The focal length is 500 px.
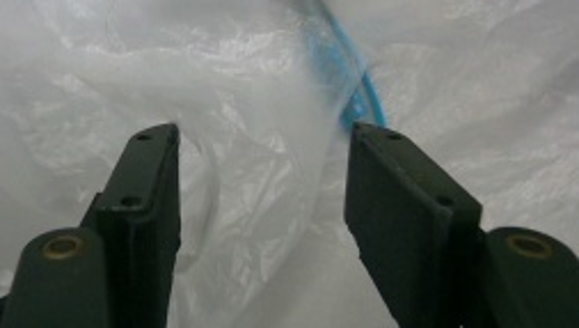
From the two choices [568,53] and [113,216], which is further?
[568,53]

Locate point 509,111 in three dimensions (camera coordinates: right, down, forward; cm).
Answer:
(7.1, -1.8, 17.3)

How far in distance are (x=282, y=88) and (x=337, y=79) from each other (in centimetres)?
1.9

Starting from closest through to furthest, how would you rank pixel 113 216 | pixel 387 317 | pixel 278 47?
pixel 113 216 < pixel 387 317 < pixel 278 47

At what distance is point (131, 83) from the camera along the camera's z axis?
0.545 ft

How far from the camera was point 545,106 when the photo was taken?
0.174 meters

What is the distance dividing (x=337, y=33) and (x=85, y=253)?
5.27 inches

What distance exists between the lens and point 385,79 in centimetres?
17.3

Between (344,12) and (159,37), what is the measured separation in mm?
67

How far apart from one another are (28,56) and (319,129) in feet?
0.348

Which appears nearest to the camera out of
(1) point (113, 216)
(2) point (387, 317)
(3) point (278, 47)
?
(1) point (113, 216)

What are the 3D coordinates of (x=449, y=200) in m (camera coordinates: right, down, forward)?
(0.023, 0.005, 0.078)

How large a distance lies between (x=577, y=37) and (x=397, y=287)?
0.461 ft

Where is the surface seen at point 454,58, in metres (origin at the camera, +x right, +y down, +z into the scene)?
(0.056, -0.036, 0.177)

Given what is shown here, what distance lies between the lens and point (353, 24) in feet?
0.585

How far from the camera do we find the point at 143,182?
0.254ft

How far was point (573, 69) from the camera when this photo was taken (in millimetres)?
179

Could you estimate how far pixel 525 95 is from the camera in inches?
6.88

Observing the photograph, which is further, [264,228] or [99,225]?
[264,228]

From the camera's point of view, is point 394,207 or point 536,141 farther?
point 536,141

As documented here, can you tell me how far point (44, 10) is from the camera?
0.564 feet

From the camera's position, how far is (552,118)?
17.3 centimetres

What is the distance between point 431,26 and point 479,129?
0.040 metres
